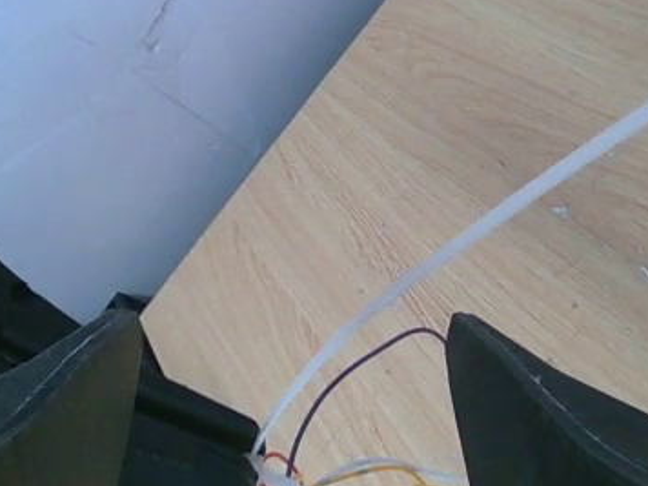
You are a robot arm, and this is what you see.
Seen from the camera, point (268, 208) lies at a depth of 63.2 cm.
Seen from the camera, point (423, 210) lies at a depth of 50.9 cm.
Seen from the camera, point (463, 261) lies at a depth of 46.9 cm.
Seen from the camera, point (237, 481) lies at a depth of 20.1 cm.
Seen from the camera, point (277, 88) lies at a depth of 70.7 cm.
Seen from the camera, point (111, 474) lies at a depth of 12.9 cm.
